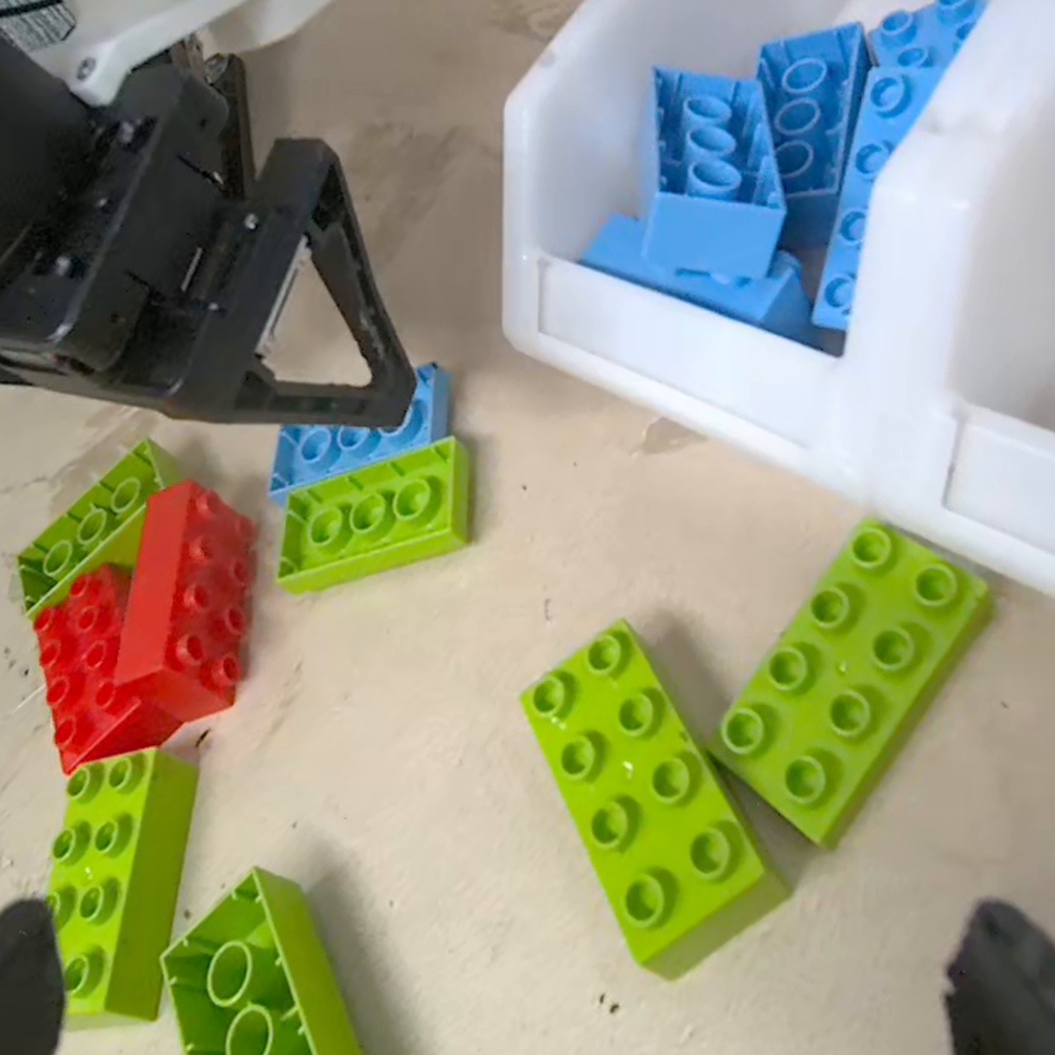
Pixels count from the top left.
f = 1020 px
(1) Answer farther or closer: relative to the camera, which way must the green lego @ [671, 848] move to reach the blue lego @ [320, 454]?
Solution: Farther
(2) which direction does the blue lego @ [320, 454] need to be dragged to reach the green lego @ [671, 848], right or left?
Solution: Right
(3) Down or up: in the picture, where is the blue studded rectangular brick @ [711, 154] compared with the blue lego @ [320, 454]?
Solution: Up
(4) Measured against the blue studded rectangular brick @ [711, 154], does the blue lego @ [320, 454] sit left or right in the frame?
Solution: Left
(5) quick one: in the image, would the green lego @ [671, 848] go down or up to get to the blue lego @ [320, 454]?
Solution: Up
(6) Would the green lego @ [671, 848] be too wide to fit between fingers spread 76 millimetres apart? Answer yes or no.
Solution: No
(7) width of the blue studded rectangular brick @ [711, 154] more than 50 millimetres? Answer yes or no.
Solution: No
